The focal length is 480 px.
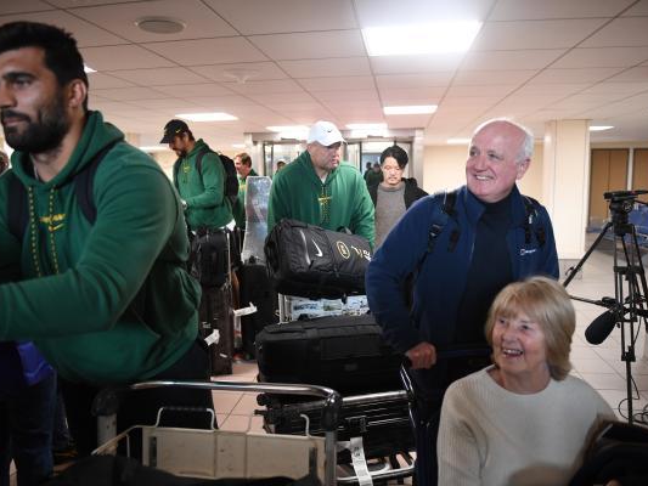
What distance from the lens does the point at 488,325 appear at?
4.92ft

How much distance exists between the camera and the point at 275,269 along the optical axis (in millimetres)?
2628

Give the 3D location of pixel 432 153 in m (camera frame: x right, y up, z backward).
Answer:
(3.75, 3.10, -16.63)

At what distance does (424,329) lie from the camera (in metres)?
1.77

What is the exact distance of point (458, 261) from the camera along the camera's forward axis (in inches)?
66.7

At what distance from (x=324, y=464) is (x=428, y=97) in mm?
6013

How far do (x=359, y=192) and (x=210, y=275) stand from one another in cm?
145

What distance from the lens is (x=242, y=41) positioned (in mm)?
3713

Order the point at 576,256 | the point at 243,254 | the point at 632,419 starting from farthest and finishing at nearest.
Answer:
the point at 576,256
the point at 243,254
the point at 632,419

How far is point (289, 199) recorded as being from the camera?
3038 mm

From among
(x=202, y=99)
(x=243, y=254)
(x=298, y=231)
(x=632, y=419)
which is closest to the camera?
(x=298, y=231)

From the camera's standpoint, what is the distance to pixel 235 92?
5.90 m

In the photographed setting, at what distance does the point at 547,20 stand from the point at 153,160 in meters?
3.06

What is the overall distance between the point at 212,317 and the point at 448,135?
979 cm

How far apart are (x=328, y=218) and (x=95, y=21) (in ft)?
6.71

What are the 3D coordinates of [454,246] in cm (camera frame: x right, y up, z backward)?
(46, -1, -169)

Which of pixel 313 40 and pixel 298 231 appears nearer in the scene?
pixel 298 231

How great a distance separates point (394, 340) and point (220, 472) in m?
0.73

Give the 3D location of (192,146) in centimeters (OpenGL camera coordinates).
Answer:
(-108, 80, -396)

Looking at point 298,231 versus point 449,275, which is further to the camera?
point 298,231

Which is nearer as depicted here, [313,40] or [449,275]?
[449,275]

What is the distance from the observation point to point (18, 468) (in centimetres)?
201

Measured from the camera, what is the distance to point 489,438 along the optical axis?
4.28ft
